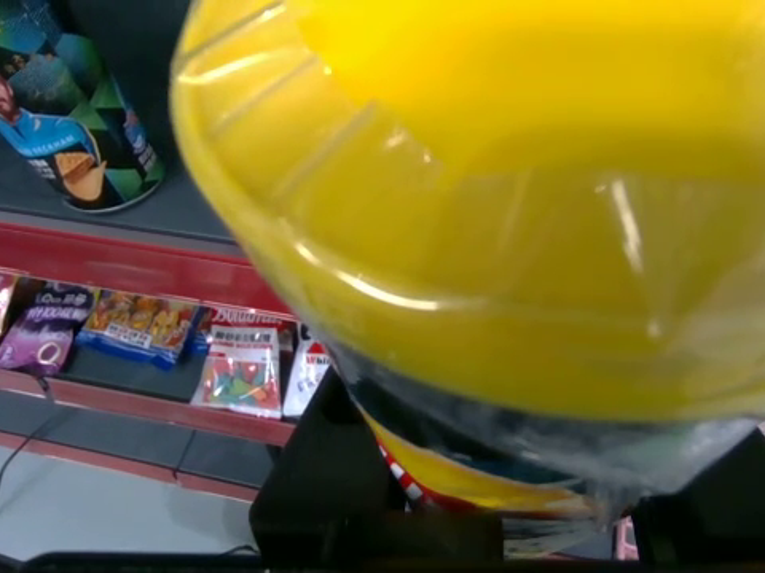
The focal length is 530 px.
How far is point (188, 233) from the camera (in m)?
0.336
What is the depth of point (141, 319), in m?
0.757
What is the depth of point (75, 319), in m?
0.784
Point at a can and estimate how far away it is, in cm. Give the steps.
Position in the image: (31, 70)
Opposite edges: (4, 137), (99, 59)
Span in pixels = √((99 - 4)² + (137 - 59)²) = 123 px
Actual span ≈ 6.5 cm
Distance = focal length × actual span / span in pixels = 530 × 6.5 / 123 = 28.0 cm
